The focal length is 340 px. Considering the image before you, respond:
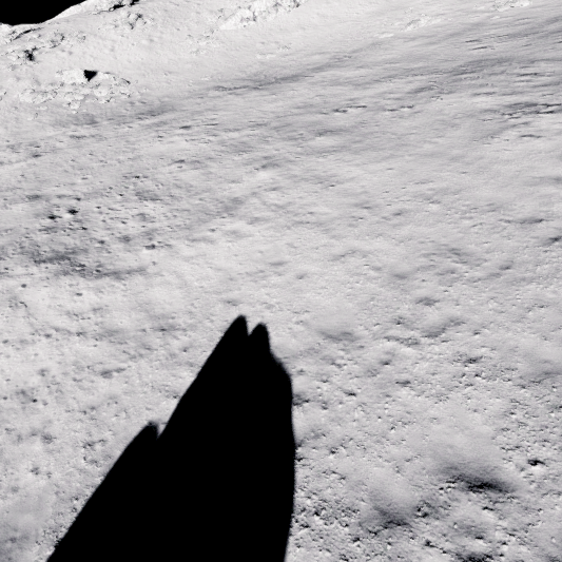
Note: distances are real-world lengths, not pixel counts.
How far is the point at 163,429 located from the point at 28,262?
11.3 meters

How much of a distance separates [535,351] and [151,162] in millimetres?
20504

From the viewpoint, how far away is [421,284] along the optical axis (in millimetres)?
9261

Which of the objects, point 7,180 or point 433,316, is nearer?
point 433,316

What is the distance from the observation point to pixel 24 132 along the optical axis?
29.9 meters

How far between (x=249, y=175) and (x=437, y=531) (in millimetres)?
15054

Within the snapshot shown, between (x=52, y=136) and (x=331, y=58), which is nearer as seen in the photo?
(x=52, y=136)

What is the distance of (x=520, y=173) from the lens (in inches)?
432

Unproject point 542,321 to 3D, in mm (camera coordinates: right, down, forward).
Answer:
(5882, 887, 7303)

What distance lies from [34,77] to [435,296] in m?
45.8

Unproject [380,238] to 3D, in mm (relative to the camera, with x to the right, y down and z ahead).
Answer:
(3374, -1443, 11120)

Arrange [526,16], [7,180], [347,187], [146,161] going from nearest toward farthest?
1. [347,187]
2. [146,161]
3. [7,180]
4. [526,16]

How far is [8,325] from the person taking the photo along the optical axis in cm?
1277

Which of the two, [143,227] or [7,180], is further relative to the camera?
[7,180]

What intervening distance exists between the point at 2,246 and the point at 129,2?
47.4 meters

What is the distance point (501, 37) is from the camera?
24308mm

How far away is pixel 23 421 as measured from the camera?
9.87 m

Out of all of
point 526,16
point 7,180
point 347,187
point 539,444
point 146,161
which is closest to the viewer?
point 539,444

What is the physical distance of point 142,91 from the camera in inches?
1313

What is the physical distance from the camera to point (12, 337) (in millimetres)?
12295

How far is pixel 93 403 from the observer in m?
9.80

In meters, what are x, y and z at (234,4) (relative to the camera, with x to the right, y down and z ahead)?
(-6.06, -36.83, 43.08)

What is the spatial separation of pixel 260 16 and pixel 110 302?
43.0 m
